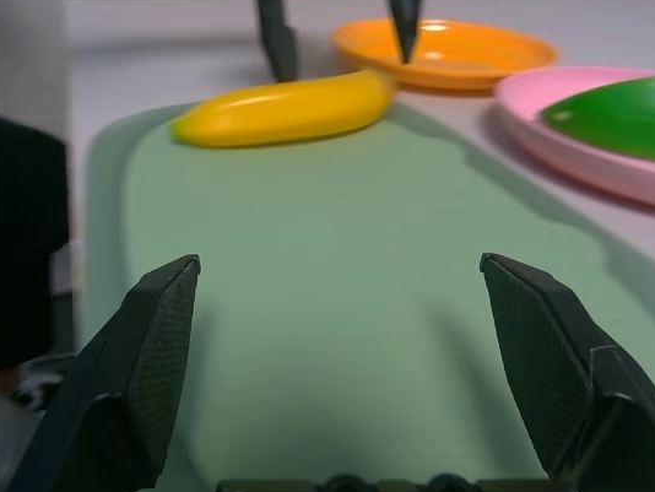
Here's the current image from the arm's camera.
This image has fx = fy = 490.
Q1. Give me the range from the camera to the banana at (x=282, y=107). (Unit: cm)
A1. approximately 27.4 cm

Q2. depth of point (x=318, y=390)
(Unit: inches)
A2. approximately 6.0 in

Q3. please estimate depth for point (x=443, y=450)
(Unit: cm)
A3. approximately 13.8 cm

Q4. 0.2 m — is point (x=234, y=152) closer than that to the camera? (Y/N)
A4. N

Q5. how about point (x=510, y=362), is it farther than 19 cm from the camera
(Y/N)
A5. N

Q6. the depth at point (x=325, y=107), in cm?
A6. approximately 28.4 cm

